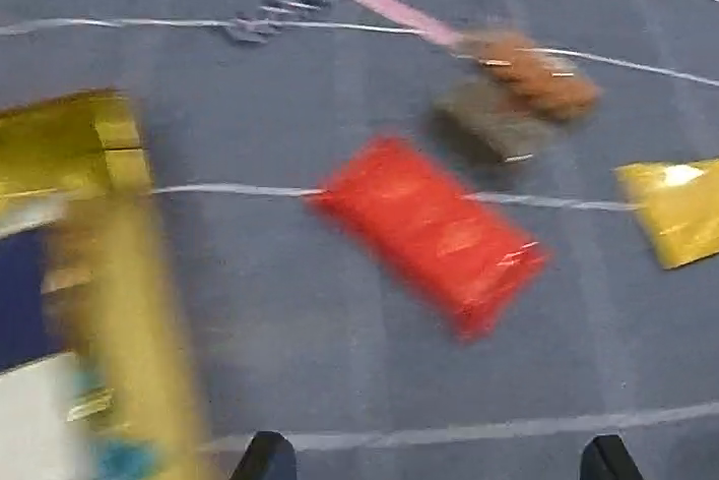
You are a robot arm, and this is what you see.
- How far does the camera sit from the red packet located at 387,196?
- About 30.3 cm.
